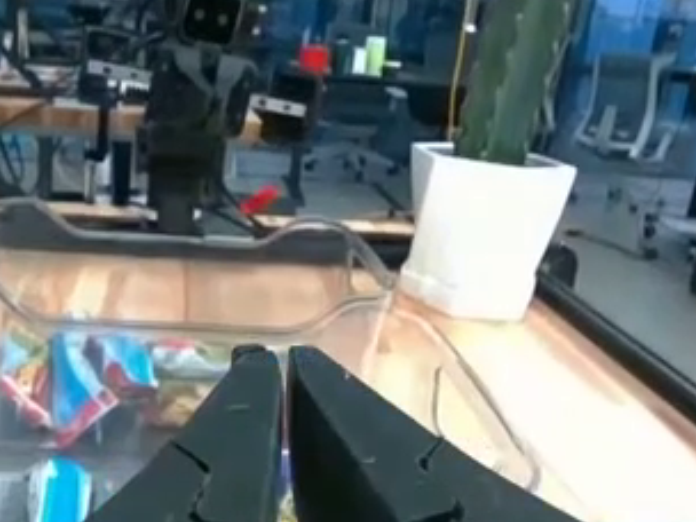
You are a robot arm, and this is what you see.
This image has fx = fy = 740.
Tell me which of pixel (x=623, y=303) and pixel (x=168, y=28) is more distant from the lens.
pixel (x=623, y=303)

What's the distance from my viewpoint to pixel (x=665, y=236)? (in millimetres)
4361

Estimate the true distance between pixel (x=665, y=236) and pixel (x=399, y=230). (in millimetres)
3847

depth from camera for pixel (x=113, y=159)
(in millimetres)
1658

